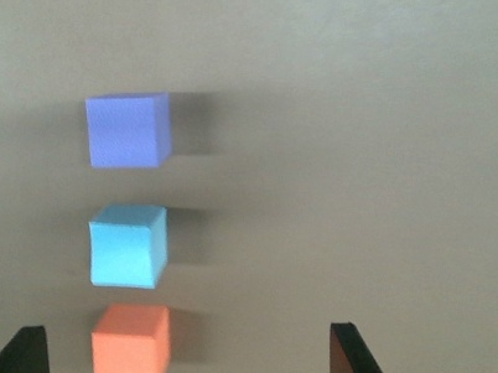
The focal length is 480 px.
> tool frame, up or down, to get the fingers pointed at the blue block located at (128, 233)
Down.
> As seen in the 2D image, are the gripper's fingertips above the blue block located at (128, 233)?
No.
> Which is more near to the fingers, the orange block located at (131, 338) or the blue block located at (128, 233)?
The blue block.
